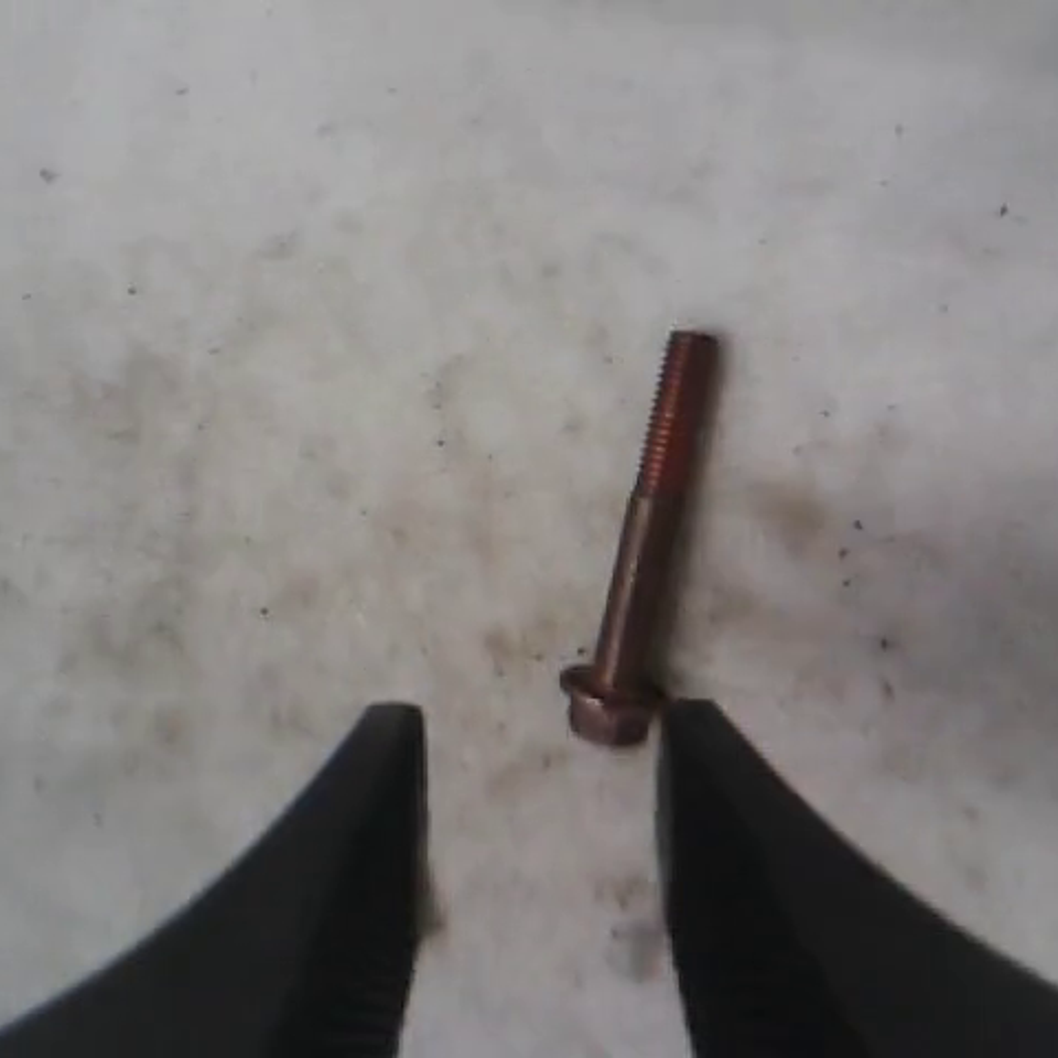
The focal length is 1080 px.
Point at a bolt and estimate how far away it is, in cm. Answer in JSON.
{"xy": [613, 695], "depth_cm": 19.4}
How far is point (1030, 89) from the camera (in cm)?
17.0
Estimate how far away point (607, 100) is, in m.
0.20
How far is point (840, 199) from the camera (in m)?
0.18
